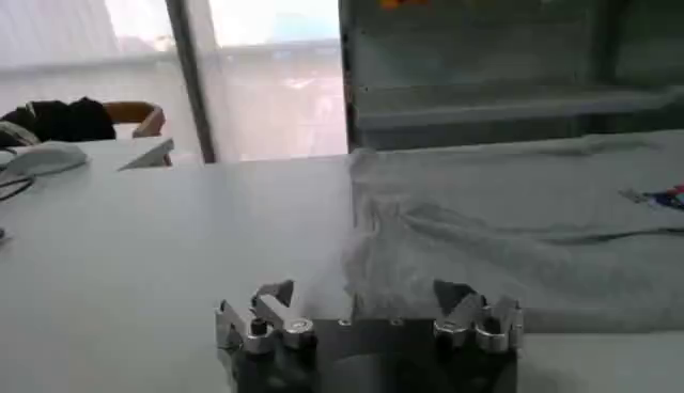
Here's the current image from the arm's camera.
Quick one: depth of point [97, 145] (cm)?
Roughly 66.4 cm.

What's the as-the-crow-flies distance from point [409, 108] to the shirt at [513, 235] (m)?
~0.847 m

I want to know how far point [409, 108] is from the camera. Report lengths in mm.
I'd say 1068 mm.

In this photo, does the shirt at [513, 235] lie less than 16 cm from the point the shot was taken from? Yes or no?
No

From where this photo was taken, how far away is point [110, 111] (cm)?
Approximately 150.3 cm.

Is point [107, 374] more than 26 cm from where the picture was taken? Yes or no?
No

